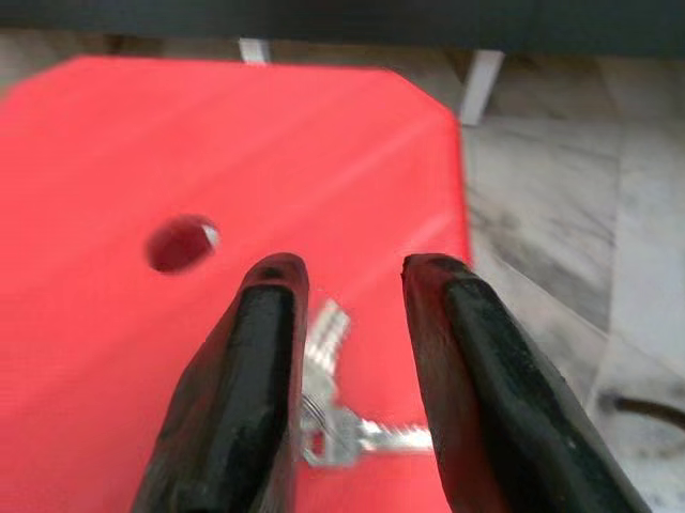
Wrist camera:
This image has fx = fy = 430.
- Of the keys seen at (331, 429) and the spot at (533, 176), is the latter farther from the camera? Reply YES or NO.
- YES
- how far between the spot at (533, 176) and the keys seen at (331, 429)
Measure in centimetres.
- 78.2 centimetres
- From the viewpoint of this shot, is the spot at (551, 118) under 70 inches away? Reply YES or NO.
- YES
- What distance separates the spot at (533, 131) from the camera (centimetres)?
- 85.5 centimetres
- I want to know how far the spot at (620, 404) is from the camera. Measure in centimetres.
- 58.0 centimetres
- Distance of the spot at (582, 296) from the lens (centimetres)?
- 67.8 centimetres
